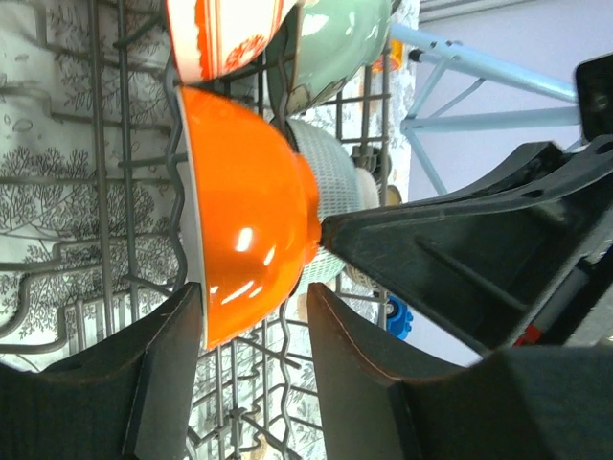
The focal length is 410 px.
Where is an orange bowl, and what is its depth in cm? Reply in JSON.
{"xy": [250, 222], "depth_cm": 14.9}
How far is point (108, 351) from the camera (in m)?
0.08
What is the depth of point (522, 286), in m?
0.16
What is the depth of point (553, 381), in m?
0.03
